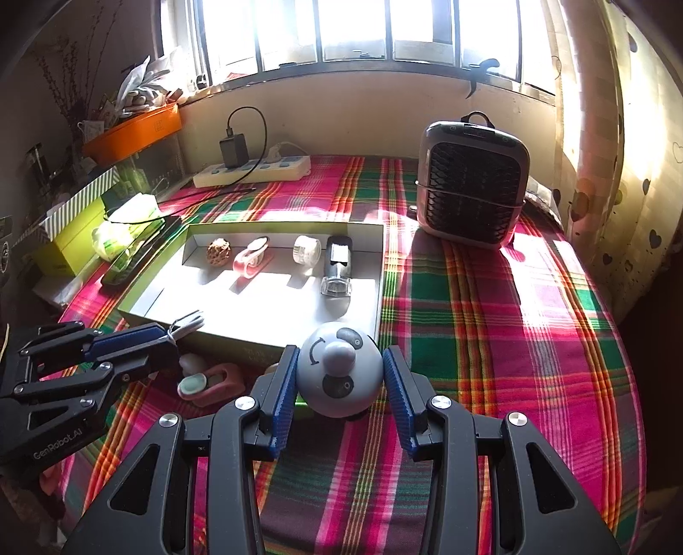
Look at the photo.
<question>Determine the additional camera distance of point (288, 230) over the grey ball-shaped gadget located at (339, 376). Measure in cm.</question>
<answer>16.9cm</answer>
<question>How far from the camera would you say point (185, 145) is, in cm?</question>
<answer>53.4cm</answer>
<question>what is distance of point (411, 147) to the camera
Measure in cm.</question>
<answer>48.3cm</answer>
<question>Say the depth of point (362, 437). Measure in cm.</question>
<answer>14.7cm</answer>
